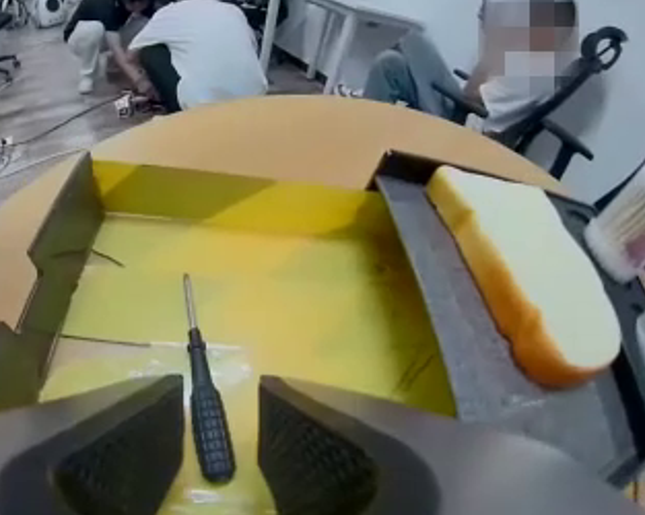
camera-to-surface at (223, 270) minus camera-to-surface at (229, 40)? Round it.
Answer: -83 cm.
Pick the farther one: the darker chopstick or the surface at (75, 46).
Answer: I can't see the darker chopstick here.
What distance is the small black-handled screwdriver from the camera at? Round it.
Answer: Looks like 14 cm.
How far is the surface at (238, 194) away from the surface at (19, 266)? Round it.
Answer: I get 16 cm.
